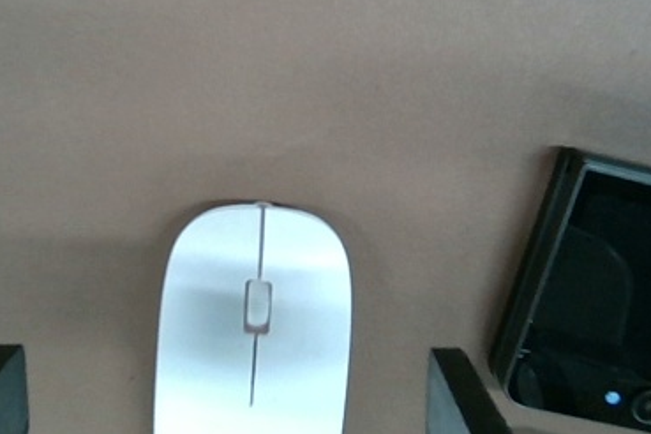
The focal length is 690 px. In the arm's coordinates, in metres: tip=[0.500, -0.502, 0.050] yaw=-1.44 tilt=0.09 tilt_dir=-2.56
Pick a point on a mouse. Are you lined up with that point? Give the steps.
Mouse: at (253, 359)
Going straight down, the gripper lands at: (229, 329)
Offset right in the image: about 0.006 m
Offset up in the image: about -0.010 m
Image right, in the arm's axes = (cos(yaw), sin(yaw)) = (cos(-1.44), sin(-1.44)) = (0.130, -0.991)
Image up, in the arm's axes = (-sin(yaw), cos(yaw)) = (0.991, 0.130)
Move = offset right * image right + offset up * image up = 0.006 * (0.130, -0.991) + (-0.010) * (0.991, 0.130) = (-0.009, -0.007) m
New position = tip + move = (0.500, -0.502) + (-0.009, -0.007) = (0.491, -0.509) m
Distance to move = sqrt((-0.009)^2 + (-0.007)^2) = 0.011 m
Lined up (within 0.02 m)? 0.011 < 0.02, so yes
